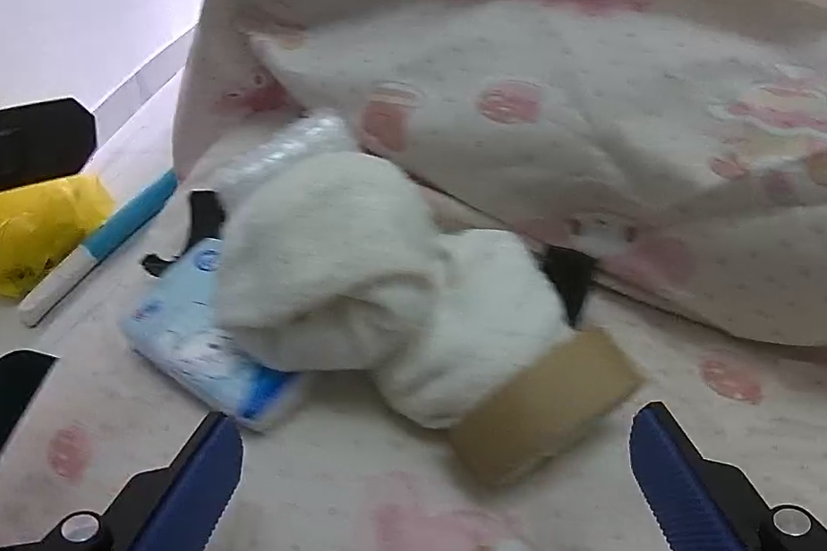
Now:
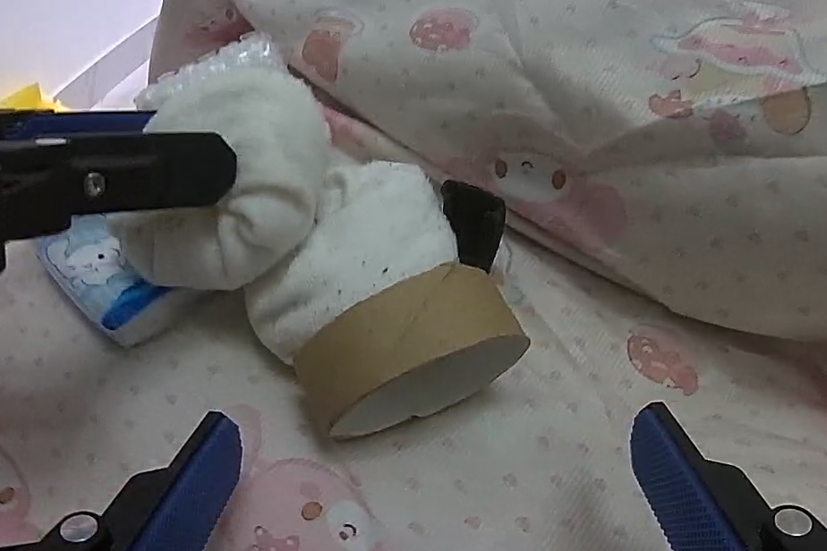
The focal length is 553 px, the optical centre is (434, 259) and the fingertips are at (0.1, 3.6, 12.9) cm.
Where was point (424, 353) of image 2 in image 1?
[581, 408]
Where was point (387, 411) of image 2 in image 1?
[539, 457]
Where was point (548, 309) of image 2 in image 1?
[631, 347]
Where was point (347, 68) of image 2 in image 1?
[416, 140]
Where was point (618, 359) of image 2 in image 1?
[696, 382]
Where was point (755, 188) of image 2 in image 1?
[802, 231]
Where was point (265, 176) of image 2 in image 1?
[393, 265]
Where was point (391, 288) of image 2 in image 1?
[533, 353]
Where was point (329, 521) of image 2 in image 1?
out of view
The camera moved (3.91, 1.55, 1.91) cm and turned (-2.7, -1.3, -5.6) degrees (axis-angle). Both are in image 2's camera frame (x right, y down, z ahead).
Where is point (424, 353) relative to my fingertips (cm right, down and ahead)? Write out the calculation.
In image 1: (581, 408)
Lens distortion: small
Corrected for the turn = (581, 408) rotated by (2.7, 1.3, 5.6) degrees = (579, 395)
Parallax in x = 579 − 424 = 155 px
Pixels from centre = 579 − 434 = 145 px
Depth = (focal length × move right − pixels from centre × move ahead) / parallax = (553 × 3.91 − 145 × 1.91) / 155 = (2162.23 − 276.95) / 155 = 1885.28 / 155 = 12.2 cm
Right of the camera = (x − centre x) × depth / focal length = (424 − 434) × 12.2 / 553 = -0.2 cm
Down from the camera = (y − centre y) × depth / focal length = (353 − 259) × 12.2 / 553 = 2.1 cm
From the fingertips = (right, down, depth) − fingertips = (-0.2, 2.1, 12.2) − (0.1, 3.6, 12.9) = (-0.3, -1.5, -0.7) cm
Would closing now pinch that exact spot? maybe
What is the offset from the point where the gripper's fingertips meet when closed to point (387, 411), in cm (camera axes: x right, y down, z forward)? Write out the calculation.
In image 1: (539, 457)
Lens distortion: small
Corrected for the turn = (539, 457) rotated by (2.7, 1.3, 5.6) degrees = (532, 439)
Parallax in x = 532 − 387 = 145 px
Pixels from centre = 532 − 434 = 98 px
Depth = (focal length × move right − pixels from centre × move ahead) / parallax = (553 × 3.91 − 98 × 1.91) / 145 = (2162.23 − 187.18) / 145 = 1975.05 / 145 = 13.6 cm
Right of the camera = (x − centre x) × depth / focal length = (387 − 434) × 13.6 / 553 = -1.2 cm
Down from the camera = (y − centre y) × depth / focal length = (411 − 259) × 13.6 / 553 = 3.7 cm
From the fingertips = (right, down, depth) − fingertips = (-1.2, 3.7, 13.6) − (0.1, 3.6, 12.9) = (-1.3, 0.1, 0.7) cm
Would closing now pinch that exact spot? maybe
